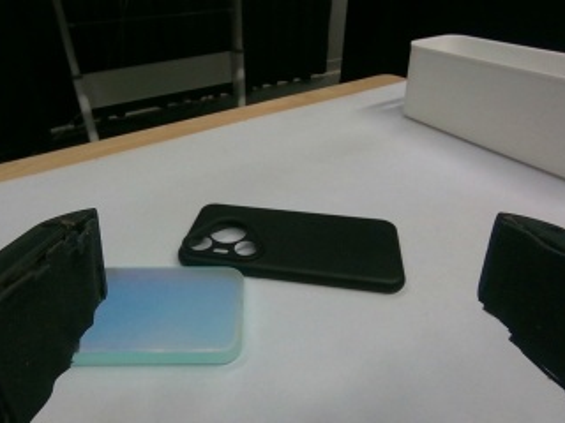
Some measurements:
From the surface at (145, 110), how far is the surface at (297, 150) (cm)?
~185.9 cm
At what distance from the camera does the surface at (297, 150) appear (cm)?
~45.0 cm
Camera-to-surface at (263, 286) range (cm)?
~27.0 cm
What's the z-distance of the surface at (80, 318) from the camera (cm)?
~7.8 cm
